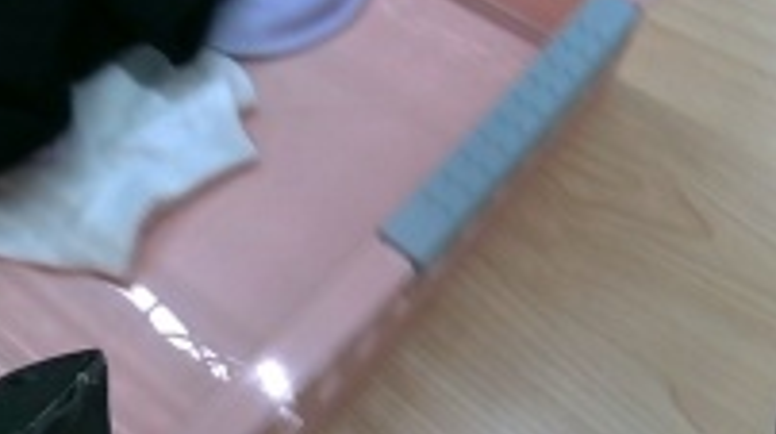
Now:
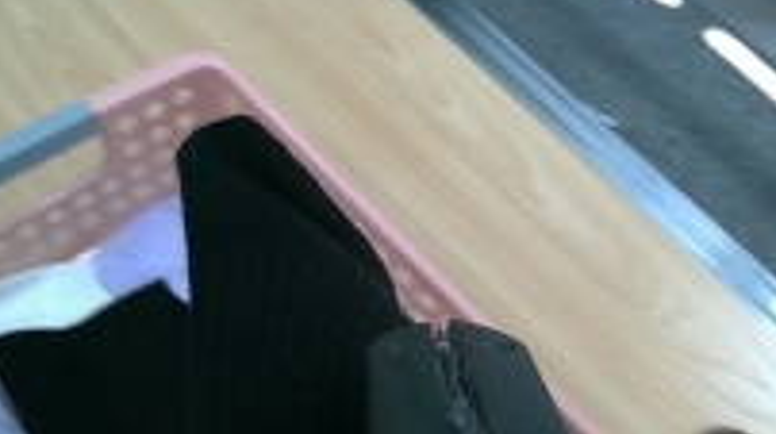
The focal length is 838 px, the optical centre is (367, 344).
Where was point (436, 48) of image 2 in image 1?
out of view
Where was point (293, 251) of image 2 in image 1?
moved
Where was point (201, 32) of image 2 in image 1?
out of view
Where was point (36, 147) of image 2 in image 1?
out of view
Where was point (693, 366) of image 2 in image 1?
out of view
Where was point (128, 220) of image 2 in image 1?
out of view
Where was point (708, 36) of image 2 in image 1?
out of view
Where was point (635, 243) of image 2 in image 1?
out of view
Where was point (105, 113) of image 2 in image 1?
out of view
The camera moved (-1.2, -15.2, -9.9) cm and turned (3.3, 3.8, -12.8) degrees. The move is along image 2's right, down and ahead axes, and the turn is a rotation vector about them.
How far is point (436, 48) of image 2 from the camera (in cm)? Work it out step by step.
Same point in image 1: out of view, so can't triangulate
Depth by eye ≈ 51.2 cm
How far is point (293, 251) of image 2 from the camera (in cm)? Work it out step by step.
Same point in image 1: it moved, so can't triangulate
Depth by eye ≈ 14.6 cm
